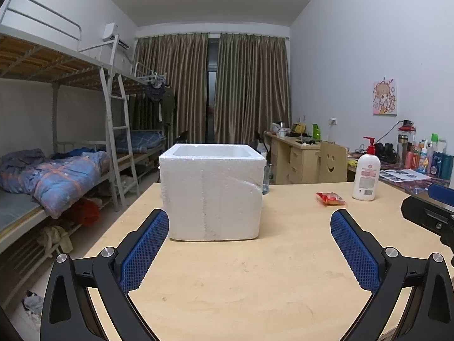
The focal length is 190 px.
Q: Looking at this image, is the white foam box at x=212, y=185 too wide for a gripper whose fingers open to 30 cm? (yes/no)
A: No.
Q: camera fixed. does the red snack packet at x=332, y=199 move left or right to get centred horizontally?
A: left
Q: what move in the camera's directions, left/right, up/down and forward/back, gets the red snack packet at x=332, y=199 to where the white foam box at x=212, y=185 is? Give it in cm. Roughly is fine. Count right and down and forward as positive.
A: [-29, -8, -18]
